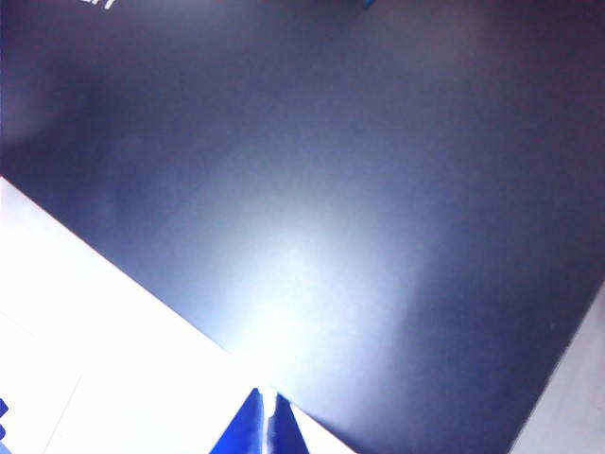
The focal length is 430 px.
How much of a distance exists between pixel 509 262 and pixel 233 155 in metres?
0.076

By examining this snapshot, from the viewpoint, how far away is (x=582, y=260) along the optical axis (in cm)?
8.6

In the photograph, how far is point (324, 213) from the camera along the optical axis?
0.108 meters

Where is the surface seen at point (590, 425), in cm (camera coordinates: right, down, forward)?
(5.5, 3.9, 8.4)

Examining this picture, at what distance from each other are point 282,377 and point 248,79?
83 mm

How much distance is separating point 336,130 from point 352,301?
0.044m

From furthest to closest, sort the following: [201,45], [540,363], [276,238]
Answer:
[201,45], [276,238], [540,363]

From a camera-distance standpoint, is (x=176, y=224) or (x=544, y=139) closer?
(x=544, y=139)

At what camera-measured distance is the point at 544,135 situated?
0.309 ft

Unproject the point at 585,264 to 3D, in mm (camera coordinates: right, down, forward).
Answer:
(55, 8, 86)

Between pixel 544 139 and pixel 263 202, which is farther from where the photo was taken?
pixel 263 202

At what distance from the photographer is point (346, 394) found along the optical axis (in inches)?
3.80

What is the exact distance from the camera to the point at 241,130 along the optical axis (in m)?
0.123

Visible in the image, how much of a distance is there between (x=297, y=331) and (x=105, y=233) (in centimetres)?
7.0

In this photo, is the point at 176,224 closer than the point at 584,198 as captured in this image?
No

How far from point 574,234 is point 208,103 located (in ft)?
0.333

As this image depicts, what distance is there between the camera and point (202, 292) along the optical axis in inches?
4.55

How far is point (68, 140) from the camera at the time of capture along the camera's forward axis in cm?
14.8

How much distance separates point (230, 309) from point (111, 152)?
0.225 feet

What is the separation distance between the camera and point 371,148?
0.353 ft

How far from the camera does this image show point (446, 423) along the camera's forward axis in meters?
0.088

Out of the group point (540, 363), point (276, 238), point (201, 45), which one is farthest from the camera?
point (201, 45)

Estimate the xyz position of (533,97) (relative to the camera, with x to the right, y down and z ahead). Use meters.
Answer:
(0.051, -0.029, 0.097)
